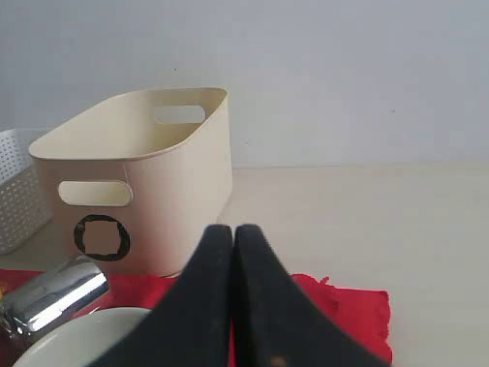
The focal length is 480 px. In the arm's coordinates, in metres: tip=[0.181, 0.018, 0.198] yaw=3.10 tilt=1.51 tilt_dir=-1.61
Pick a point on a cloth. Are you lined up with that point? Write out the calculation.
Cloth: at (360, 311)
Where the gripper would land if lowered straight down: below the picture
Gap right in the picture ≈ 0.079 m
Gap up in the picture ≈ 0.197 m
Picture right, in the arm's axes = (cos(yaw), sin(yaw)) = (cos(3.10), sin(3.10)) = (-0.999, 0.042)
Picture up, in the arm's axes = (-sin(yaw), cos(yaw)) = (-0.042, -0.999)
Move = gap right × picture right + gap up × picture up = 0.079 × (-0.999, 0.042) + 0.197 × (-0.042, -0.999) = (-0.087, -0.193) m
Target = tip + move = (0.181, 0.018) + (-0.087, -0.193) = (0.094, -0.175) m
Distance to move = √((-0.087)² + (-0.193)²) = 0.212 m
Lined up (within 0.02 m)? 0.212 ≥ 0.02, so no
